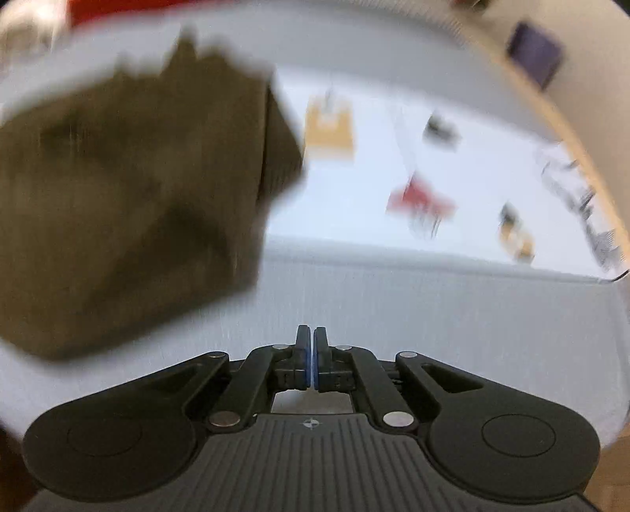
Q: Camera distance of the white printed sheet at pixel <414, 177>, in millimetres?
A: I'd say 319 millimetres.
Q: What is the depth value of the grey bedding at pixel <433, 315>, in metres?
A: It's roughly 0.240 metres from the lens.
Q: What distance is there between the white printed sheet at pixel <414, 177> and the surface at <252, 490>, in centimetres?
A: About 34.0 centimetres apart.
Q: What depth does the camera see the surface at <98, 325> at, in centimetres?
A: I'd say 19.0 centimetres.
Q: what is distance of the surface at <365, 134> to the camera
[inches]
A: It's roughly 13.6 inches from the lens.
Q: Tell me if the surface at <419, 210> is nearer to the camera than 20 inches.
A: Yes.
